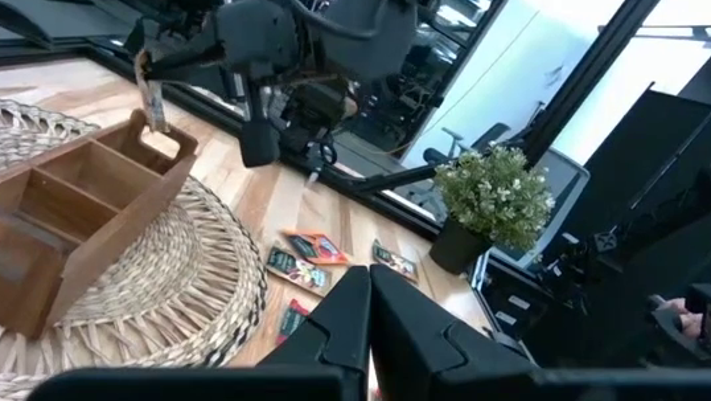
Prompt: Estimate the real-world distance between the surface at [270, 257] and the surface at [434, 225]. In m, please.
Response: roughly 0.495 metres

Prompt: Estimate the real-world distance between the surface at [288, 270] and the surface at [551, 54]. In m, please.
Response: roughly 4.422 metres

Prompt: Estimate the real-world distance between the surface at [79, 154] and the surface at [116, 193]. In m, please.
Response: roughly 0.049 metres

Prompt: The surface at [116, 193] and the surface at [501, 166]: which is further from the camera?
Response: The surface at [501, 166] is further away.

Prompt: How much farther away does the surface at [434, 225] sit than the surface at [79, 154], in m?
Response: Roughly 0.544 metres.

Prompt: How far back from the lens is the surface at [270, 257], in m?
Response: Around 0.454 metres.

